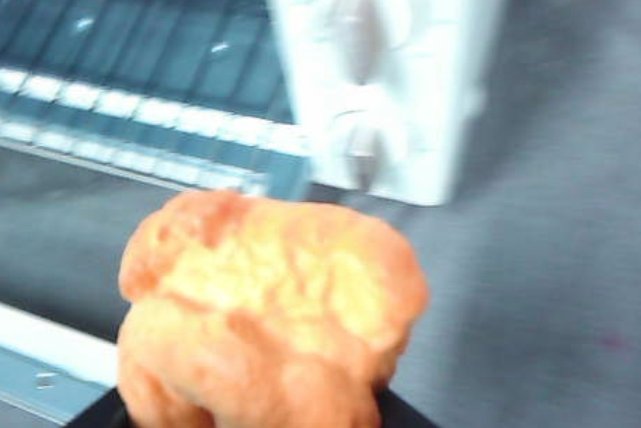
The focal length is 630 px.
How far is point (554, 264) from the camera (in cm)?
32.0
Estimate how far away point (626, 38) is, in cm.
37.2
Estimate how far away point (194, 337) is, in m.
0.085
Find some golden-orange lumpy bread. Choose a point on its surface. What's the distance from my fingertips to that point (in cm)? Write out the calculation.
Where the fingertips would meet: at (250, 392), depth ~ 12.3 cm
Golden-orange lumpy bread: at (262, 327), depth ~ 8.8 cm
Ahead = object depth - fingertip depth = 8.8 - 12.3 = -3.5 cm
Right of the fingertips ~ 0.1 cm
Down from the fingertips ~ -1.8 cm
Distance = sqrt(ahead**2 + right**2 + down**2) = sqrt((-3.5)**2 + 0.1**2 + (-1.8)**2) = 3.9 cm
